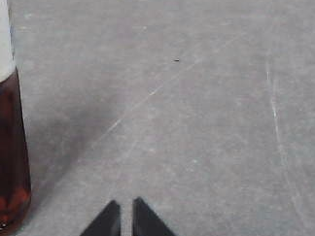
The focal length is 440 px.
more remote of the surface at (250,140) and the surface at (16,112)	surface at (250,140)
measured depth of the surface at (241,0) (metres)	0.62
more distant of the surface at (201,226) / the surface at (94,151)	surface at (94,151)
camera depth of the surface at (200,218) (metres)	0.28
